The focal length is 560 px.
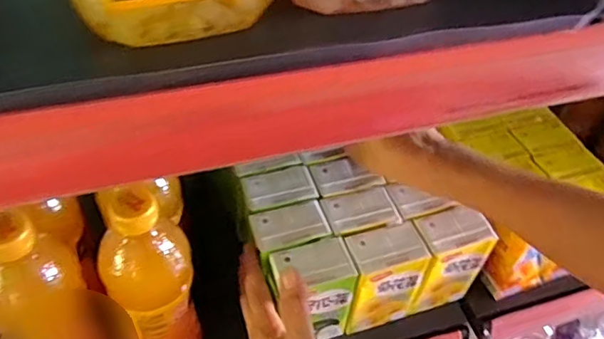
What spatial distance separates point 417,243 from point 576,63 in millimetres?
210

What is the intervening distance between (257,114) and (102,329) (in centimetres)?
23.4

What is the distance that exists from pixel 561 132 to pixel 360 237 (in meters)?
0.28

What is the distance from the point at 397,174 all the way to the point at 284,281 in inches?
5.28

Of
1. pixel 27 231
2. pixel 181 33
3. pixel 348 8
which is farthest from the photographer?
pixel 27 231

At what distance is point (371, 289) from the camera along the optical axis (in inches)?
19.07

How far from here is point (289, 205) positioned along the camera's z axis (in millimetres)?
500

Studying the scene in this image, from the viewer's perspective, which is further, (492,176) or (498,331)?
(498,331)

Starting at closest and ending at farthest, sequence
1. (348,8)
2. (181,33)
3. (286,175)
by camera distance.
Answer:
(181,33)
(348,8)
(286,175)

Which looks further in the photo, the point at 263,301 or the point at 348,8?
the point at 263,301

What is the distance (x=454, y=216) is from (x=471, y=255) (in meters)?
0.04

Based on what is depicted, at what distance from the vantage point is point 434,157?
448mm

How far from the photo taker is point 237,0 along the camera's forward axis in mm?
239

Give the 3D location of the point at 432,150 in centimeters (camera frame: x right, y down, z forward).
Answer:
(10.6, -1.5, 45.0)

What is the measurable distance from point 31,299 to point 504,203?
0.34 metres

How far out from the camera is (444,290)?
0.53 m

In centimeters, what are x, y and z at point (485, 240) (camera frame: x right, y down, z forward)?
(16.2, 6.3, 49.3)

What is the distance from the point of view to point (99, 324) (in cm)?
41.8

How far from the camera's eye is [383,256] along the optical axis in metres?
0.47

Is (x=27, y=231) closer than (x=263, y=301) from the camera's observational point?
Yes

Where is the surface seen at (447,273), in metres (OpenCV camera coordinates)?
(0.134, 0.095, 0.512)

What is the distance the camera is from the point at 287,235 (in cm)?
47.5

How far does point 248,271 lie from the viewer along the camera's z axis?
46.1 centimetres
